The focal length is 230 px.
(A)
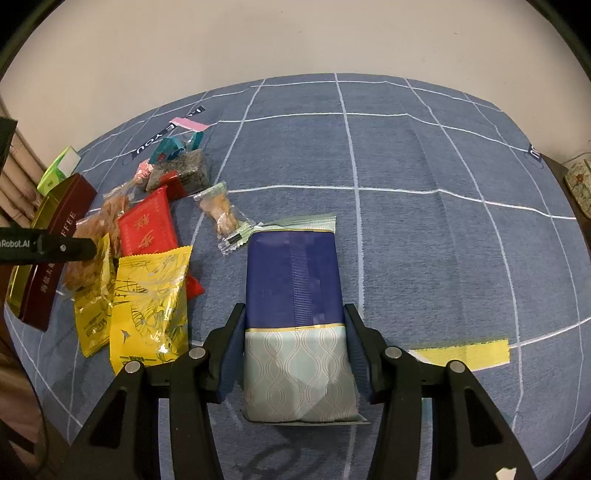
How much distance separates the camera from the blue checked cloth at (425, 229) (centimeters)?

14.5

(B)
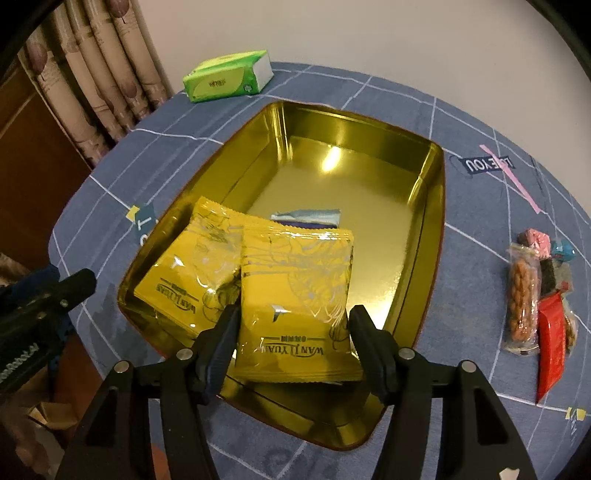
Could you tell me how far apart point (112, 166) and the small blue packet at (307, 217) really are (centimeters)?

35.2

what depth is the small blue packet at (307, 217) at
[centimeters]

17.0

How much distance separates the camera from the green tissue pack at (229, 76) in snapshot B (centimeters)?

27.2

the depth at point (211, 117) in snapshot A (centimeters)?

27.3

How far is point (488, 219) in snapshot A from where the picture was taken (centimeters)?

13.9

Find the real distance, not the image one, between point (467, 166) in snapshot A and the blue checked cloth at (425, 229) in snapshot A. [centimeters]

11.0

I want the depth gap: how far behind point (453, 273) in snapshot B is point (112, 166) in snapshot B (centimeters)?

11.7

